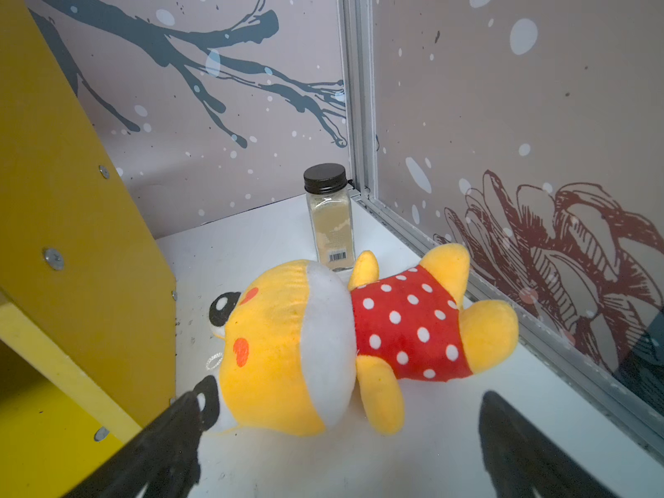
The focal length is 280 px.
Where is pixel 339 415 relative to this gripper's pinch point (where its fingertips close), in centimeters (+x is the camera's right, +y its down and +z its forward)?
(0.3, 4.5, 7.5)

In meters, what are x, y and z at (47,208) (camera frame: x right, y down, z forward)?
(-0.142, -0.019, 0.144)

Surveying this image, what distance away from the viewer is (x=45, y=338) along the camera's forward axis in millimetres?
116

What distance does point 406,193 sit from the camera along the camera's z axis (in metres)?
0.45

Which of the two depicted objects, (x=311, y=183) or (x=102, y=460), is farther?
(x=311, y=183)

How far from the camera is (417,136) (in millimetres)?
375

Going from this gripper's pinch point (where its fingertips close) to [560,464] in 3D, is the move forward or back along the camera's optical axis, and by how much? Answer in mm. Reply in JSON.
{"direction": "back", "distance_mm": 32}

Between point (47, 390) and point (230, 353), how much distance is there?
186 millimetres

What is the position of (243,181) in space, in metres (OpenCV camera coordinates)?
(-0.149, -0.108, 0.479)

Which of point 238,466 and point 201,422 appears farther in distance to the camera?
point 238,466

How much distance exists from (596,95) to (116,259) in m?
0.35

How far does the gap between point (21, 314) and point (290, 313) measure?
109 millimetres

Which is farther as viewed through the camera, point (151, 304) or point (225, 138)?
point (225, 138)

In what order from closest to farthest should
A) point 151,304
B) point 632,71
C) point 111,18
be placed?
point 632,71 → point 151,304 → point 111,18

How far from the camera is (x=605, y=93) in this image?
0.18m

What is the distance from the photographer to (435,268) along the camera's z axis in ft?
0.71

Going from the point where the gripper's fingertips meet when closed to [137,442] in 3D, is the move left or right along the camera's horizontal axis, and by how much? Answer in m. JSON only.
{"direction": "left", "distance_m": 0.051}

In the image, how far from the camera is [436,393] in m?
0.20

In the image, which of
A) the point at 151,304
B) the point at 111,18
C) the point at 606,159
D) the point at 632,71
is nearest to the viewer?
the point at 632,71

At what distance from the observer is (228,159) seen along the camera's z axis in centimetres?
45.5

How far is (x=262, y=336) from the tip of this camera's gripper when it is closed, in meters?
0.08

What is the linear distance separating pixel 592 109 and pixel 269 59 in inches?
15.44

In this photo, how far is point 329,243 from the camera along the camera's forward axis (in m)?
0.29

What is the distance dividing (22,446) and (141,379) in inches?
4.22

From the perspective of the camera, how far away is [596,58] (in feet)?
0.59

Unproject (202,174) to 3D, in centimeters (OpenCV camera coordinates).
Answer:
(-20.5, -11.1, 45.1)

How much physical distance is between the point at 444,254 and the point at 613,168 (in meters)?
0.13
